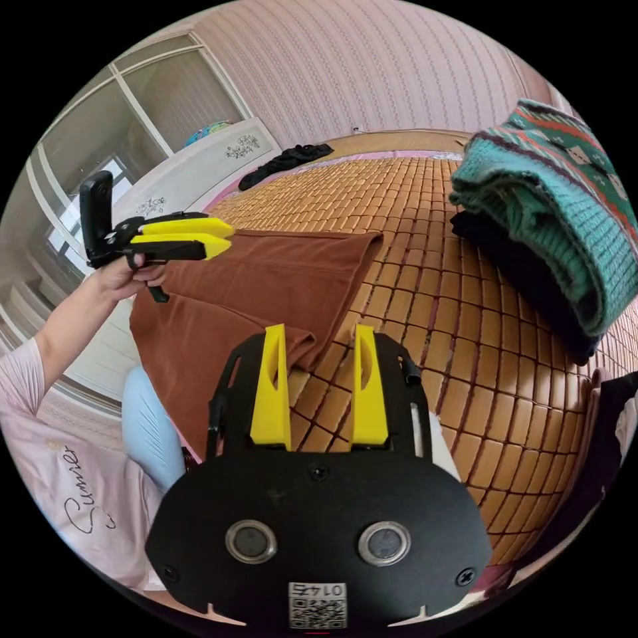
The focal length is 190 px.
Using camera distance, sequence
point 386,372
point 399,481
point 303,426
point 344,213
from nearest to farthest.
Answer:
point 399,481, point 386,372, point 303,426, point 344,213

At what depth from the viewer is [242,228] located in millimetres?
464

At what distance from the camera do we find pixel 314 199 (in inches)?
15.42

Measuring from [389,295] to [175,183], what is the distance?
1532mm

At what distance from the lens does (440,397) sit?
0.12 meters

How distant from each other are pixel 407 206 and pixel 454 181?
0.15 m

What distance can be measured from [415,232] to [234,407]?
0.932ft

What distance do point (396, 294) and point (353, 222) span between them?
17.1 cm

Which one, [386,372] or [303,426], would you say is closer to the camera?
[386,372]

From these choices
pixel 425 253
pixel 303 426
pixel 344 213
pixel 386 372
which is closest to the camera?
pixel 386 372

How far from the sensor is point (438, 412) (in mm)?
116

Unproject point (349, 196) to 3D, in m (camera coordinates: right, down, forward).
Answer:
(0.070, -0.275, 0.342)

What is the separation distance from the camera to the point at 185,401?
8.17 inches

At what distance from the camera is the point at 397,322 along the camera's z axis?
0.550 feet

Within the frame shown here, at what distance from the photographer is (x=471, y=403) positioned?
108 mm

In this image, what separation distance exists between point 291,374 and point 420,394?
13.1 cm

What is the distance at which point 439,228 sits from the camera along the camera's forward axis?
0.21 m

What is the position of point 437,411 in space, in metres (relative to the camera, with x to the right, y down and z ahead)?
(0.093, 0.067, 0.117)

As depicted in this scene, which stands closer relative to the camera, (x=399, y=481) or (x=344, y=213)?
(x=399, y=481)

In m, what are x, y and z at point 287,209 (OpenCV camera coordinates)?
(-0.075, -0.295, 0.421)

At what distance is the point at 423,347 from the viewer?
146mm

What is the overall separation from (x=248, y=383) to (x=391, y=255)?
0.22 metres

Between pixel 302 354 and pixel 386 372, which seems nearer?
pixel 386 372
